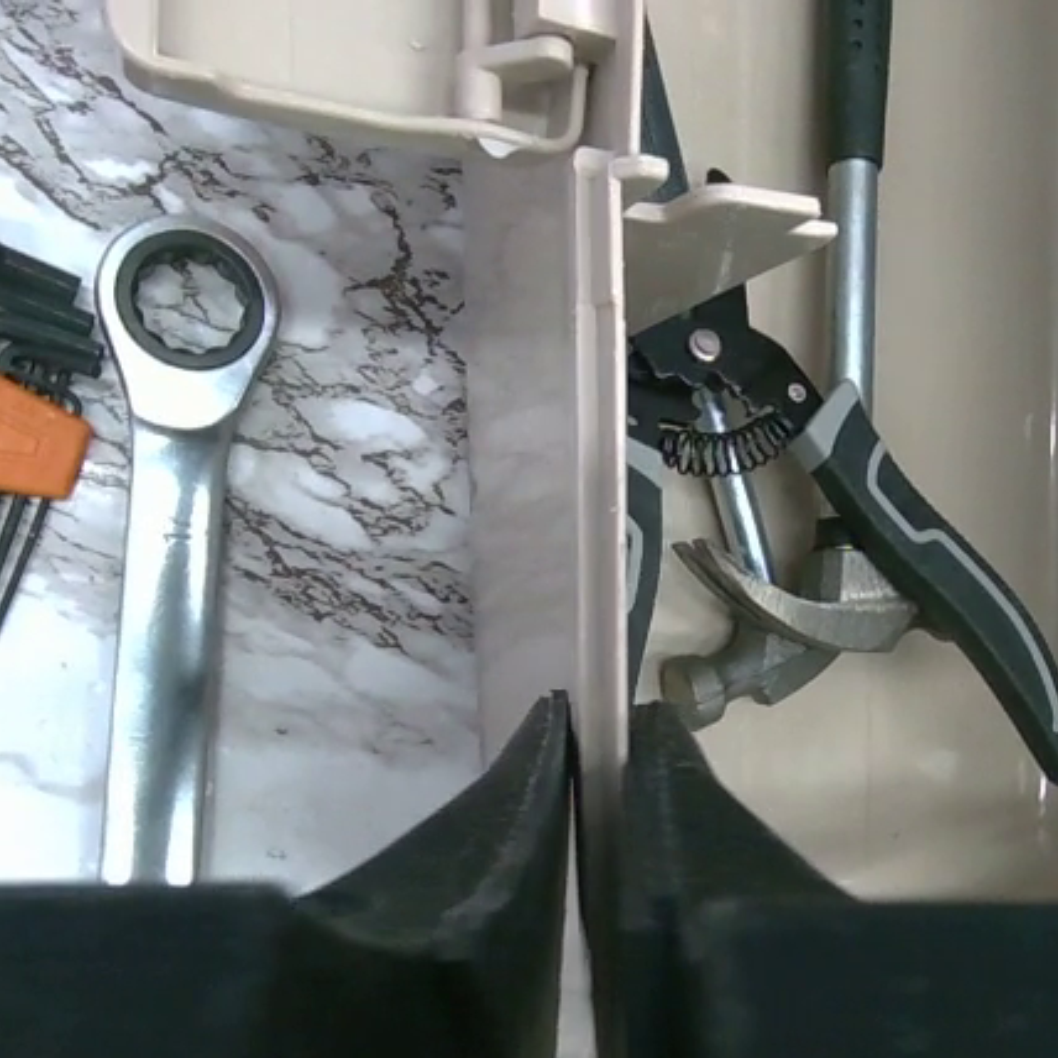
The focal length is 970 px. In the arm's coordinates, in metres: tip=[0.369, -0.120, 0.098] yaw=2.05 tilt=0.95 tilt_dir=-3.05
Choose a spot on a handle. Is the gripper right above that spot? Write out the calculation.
Handle: pixel (925, 557)
Where the gripper would land: (463, 680)
Error right in the picture ≈ 0.093 m
Error up in the picture ≈ 0.028 m
Picture right, in the arm's axes = (cos(yaw), sin(yaw)) = (cos(2.05), sin(2.05)) = (-0.461, 0.887)
Picture up, in the arm's axes = (-sin(yaw), cos(yaw)) = (-0.887, -0.461)
Move = error right · picture right + error up · picture up = 0.093 · (-0.461, 0.887) + 0.028 · (-0.887, -0.461) = (-0.068, 0.070) m
New position = tip + move = (0.369, -0.120) + (-0.068, 0.070) = (0.301, -0.050) m
Distance to move = √((-0.068)² + 0.070²) = 0.098 m
Lined up (within 0.02 m)? 0.098 ≥ 0.02, so no
